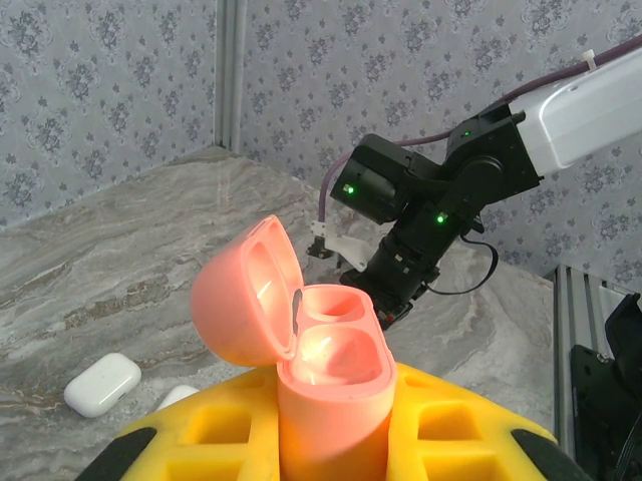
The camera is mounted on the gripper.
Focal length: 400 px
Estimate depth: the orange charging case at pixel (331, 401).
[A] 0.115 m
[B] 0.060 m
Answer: [B]
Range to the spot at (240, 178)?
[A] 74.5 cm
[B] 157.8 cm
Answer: [A]
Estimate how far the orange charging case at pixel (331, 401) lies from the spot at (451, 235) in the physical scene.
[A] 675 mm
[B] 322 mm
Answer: [B]
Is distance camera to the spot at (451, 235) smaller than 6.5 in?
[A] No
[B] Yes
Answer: [A]
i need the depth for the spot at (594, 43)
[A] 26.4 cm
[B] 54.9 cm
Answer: [B]
